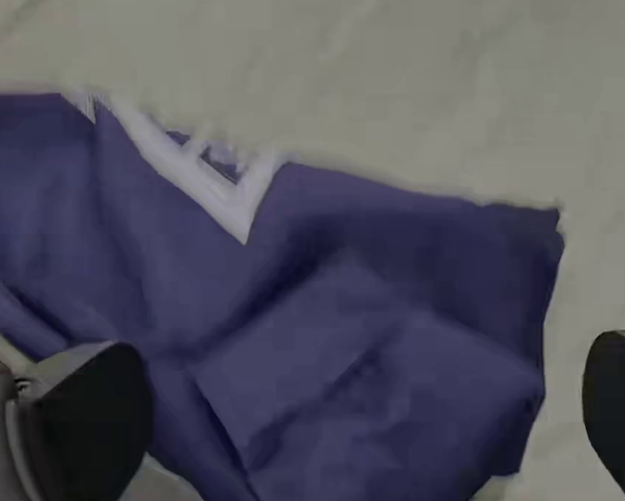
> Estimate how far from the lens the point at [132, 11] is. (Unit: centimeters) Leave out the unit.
36.7
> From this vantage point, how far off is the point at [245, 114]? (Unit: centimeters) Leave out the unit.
31.1
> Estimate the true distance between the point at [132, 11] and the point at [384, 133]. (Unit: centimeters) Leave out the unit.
30.4
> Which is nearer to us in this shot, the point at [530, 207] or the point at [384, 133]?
point at [530, 207]
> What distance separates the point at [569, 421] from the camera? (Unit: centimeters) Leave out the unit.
21.6
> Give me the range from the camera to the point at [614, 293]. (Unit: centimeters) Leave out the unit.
24.1
